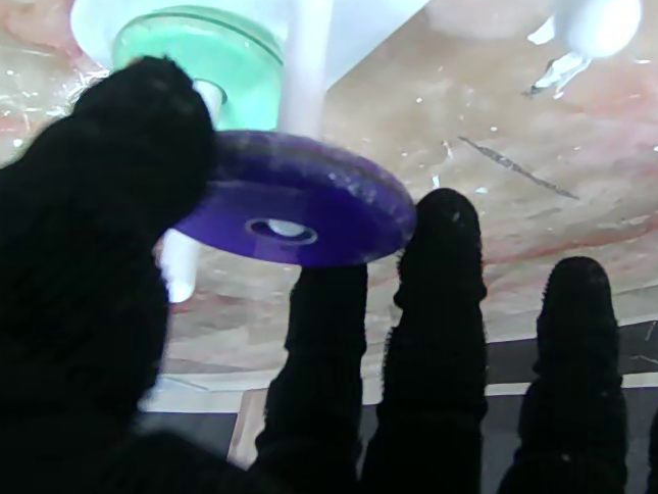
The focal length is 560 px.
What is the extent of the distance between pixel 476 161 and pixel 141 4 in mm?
177

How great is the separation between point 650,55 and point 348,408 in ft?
0.61

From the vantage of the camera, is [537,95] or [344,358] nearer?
[344,358]

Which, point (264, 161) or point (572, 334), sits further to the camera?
point (572, 334)

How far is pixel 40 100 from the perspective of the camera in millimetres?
262

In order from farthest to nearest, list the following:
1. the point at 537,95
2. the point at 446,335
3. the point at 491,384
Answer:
the point at 491,384 → the point at 537,95 → the point at 446,335

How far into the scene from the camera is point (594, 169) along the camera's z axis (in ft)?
0.98

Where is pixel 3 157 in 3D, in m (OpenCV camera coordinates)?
(-0.166, -0.046, 0.311)

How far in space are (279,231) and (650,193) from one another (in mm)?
290

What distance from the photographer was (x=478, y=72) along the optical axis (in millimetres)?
229

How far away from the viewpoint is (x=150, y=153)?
0.257ft

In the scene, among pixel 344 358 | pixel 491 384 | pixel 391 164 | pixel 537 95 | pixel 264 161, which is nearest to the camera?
pixel 264 161

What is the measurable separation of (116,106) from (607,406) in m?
0.12

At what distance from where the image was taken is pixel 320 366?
5.62 inches

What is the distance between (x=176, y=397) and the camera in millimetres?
1102

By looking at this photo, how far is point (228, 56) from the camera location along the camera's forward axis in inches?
7.45

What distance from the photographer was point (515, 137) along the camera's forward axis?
0.27 metres

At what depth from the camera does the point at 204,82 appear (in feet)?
0.66

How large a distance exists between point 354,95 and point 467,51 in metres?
0.05

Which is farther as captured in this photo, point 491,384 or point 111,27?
point 491,384

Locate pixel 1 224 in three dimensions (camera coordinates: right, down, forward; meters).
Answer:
(-0.036, -0.002, 0.066)

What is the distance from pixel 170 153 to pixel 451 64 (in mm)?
174

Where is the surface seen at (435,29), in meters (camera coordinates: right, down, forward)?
(0.040, -0.081, 0.208)
